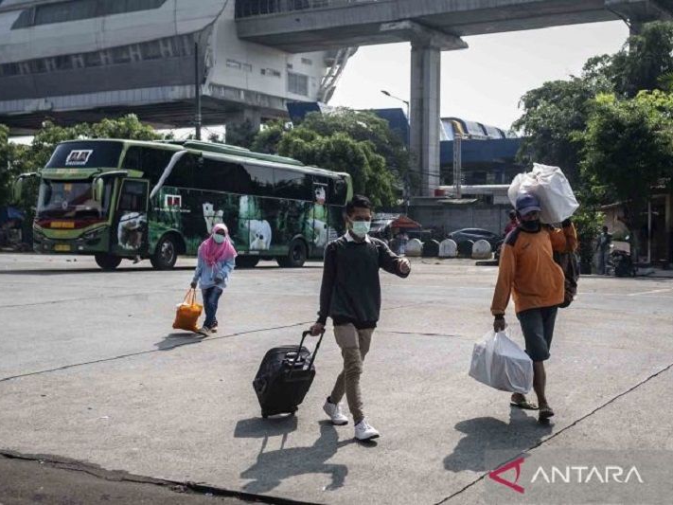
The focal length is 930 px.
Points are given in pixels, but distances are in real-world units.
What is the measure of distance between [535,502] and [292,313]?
9980 mm

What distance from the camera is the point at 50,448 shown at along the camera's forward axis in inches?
252

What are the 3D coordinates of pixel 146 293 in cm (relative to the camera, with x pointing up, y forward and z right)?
(-80, 1829, -376)

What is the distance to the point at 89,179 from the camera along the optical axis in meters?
26.5

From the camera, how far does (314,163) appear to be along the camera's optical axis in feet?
188

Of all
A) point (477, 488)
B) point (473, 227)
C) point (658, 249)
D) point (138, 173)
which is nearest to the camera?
point (477, 488)

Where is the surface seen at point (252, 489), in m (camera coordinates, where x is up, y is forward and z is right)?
(-1.39, 5.44, -0.49)

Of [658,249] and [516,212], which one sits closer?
[516,212]

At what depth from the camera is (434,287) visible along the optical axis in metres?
21.3

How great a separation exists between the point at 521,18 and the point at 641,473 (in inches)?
2691

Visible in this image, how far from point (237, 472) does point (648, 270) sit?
27767 millimetres

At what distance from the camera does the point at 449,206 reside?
6530 centimetres

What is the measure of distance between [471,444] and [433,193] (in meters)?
67.4

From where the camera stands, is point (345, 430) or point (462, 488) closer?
point (462, 488)

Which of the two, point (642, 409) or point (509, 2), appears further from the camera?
point (509, 2)

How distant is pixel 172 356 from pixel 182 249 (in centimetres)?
1855

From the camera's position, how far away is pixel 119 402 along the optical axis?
25.8 feet

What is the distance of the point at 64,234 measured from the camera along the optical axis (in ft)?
87.3

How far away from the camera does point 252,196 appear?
32.1m

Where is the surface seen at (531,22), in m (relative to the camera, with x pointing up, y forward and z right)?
(17.59, 71.15, 14.91)

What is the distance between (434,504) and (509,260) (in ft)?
8.12

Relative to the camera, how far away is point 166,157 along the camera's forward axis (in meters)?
28.0

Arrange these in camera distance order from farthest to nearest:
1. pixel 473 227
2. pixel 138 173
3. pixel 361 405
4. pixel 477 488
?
pixel 473 227 → pixel 138 173 → pixel 361 405 → pixel 477 488
